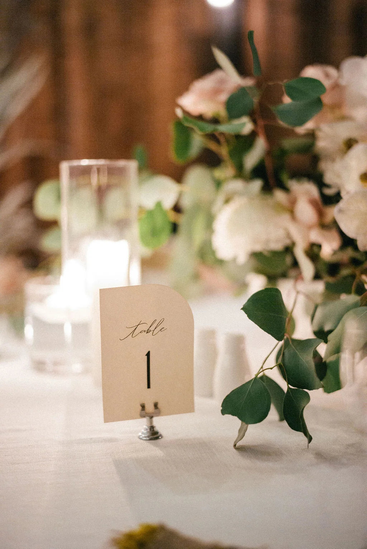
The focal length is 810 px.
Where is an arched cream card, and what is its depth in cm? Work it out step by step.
Pixel: (145, 351)
Edge pixels: (143, 285), (148, 411)
Span in the image = √((148 - 143)² + (411 - 285)²) = 126 px
Physical span ≈ 12.5 cm
Depth = focal length × physical span / span in the image = 810 × 12.5 / 126 = 80.4 cm
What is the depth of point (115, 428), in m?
0.854
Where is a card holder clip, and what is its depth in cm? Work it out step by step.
Pixel: (149, 425)
Edge pixels: (149, 439), (153, 403)
Span in the image = √((153 - 149)² + (439 - 403)²) = 36 px
Physical span ≈ 3.8 cm
Depth = focal length × physical span / span in the image = 810 × 3.8 / 36 = 85.5 cm
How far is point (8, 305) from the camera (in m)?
1.337
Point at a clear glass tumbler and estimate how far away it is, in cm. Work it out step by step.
Pixel: (99, 232)
Edge pixels: (98, 384), (101, 159)
Span in the image = √((101 - 98)² + (384 - 159)²) = 225 px
Physical span ≈ 28.1 cm
Depth = focal length × physical span / span in the image = 810 × 28.1 / 225 = 101.2 cm
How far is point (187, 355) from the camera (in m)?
0.821
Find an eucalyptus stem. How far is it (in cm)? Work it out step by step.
Pixel: (267, 146)
Edge pixels: (256, 102), (273, 188)
Span in the image = √((273 - 256)² + (188 - 102)²) = 88 px
Physical span ≈ 11.1 cm
Depth = focal length × physical span / span in the image = 810 × 11.1 / 88 = 102.2 cm
